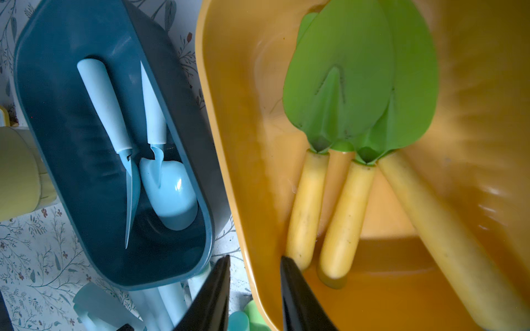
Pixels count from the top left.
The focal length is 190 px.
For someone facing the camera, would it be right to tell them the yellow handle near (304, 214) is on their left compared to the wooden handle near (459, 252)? no
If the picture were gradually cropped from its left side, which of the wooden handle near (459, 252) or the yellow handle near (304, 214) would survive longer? the wooden handle
